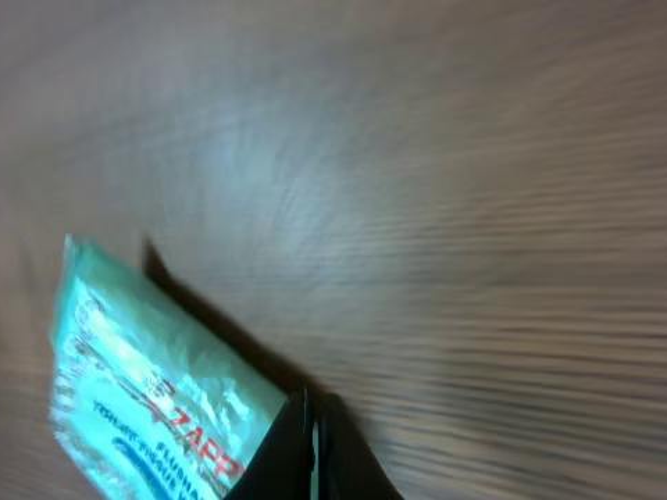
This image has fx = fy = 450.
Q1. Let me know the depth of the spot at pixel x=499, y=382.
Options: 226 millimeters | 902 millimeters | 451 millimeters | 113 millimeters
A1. 113 millimeters

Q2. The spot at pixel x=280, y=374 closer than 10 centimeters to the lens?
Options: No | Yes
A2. No

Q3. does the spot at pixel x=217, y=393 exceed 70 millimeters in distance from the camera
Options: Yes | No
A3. Yes

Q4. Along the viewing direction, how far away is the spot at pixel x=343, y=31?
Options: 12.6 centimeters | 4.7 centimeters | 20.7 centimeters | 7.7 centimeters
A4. 12.6 centimeters

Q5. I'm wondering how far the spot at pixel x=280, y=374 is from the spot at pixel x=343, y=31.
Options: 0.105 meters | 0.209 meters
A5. 0.105 meters

